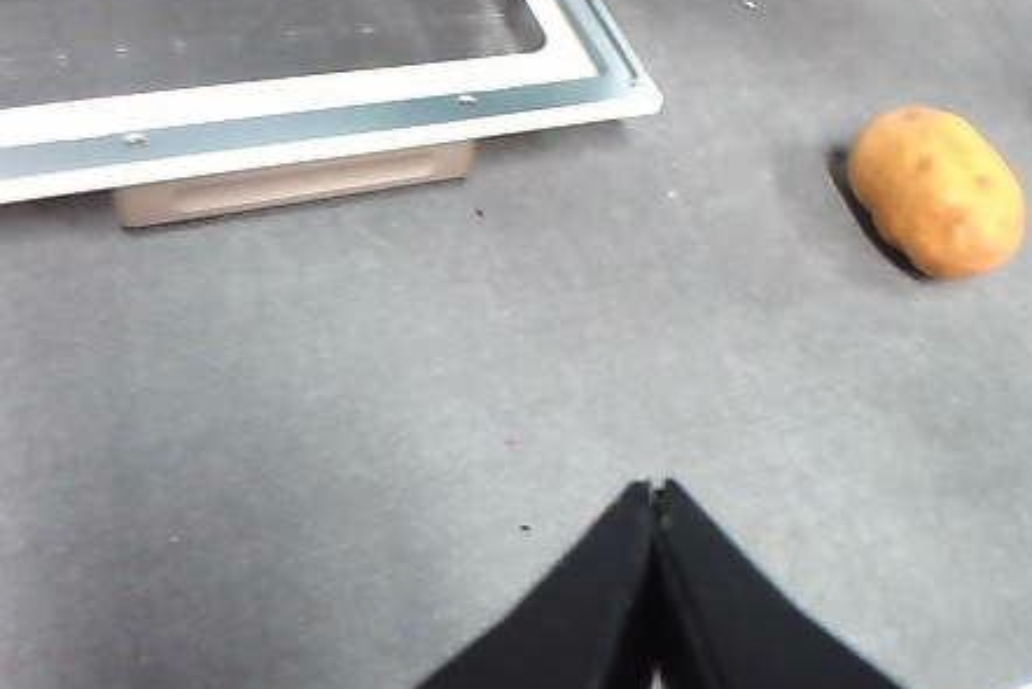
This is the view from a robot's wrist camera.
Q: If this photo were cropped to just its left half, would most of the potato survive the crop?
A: No.
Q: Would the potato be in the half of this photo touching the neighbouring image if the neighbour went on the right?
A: Yes.
